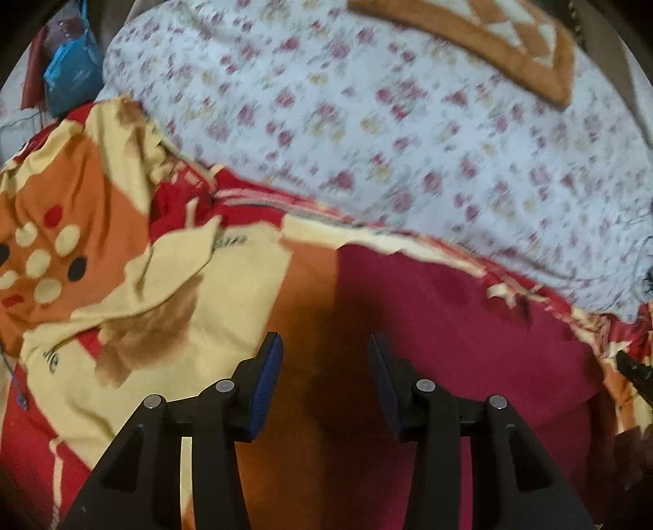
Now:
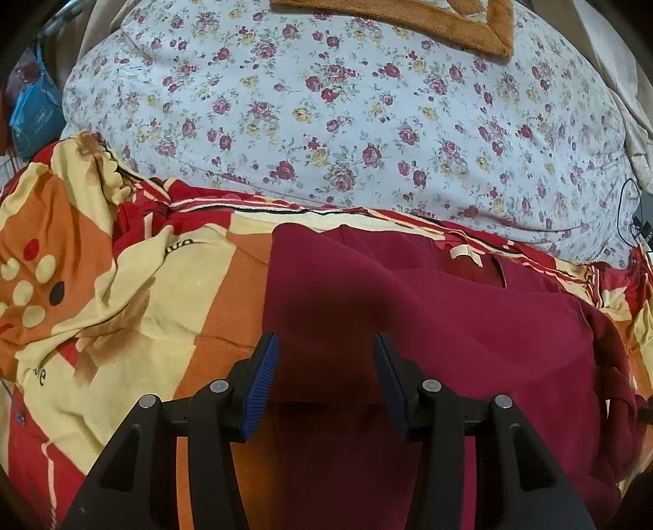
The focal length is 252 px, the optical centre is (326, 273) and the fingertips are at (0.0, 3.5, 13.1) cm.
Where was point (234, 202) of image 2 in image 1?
[285, 203]
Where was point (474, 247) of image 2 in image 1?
[507, 288]
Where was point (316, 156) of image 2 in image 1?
[379, 172]
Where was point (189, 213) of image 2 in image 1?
[236, 206]
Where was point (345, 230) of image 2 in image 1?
[401, 256]
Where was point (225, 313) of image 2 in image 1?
[283, 326]
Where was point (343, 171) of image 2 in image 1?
[403, 192]
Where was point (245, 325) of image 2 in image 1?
[305, 344]
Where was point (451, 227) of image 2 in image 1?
[490, 265]
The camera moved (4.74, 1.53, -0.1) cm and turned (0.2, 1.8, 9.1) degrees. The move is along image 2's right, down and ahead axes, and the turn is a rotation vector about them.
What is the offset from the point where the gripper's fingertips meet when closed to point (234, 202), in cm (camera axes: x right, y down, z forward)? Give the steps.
Same point in image 1: (285, 203)
Lens distortion: too large to triangulate
Depth by eye ≈ 30.4 cm
Right of the camera ≈ -12.1 cm
Down from the camera ≈ -9.3 cm
Offset = (right, down, depth) − fingertips = (-12.1, -9.3, 30.4) − (0.0, 3.5, 13.1) = (-12.1, -12.8, 17.3) cm
Between the fingers? no
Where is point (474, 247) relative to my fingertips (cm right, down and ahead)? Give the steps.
Same point in image 1: (507, 288)
Lens distortion: too large to triangulate
Depth by eye ≈ 29.5 cm
Right of the camera ≈ 19.9 cm
Down from the camera ≈ -3.5 cm
Offset = (right, down, depth) − fingertips = (19.9, -3.5, 29.5) − (0.0, 3.5, 13.1) = (19.9, -7.0, 16.4) cm
Between the fingers? no
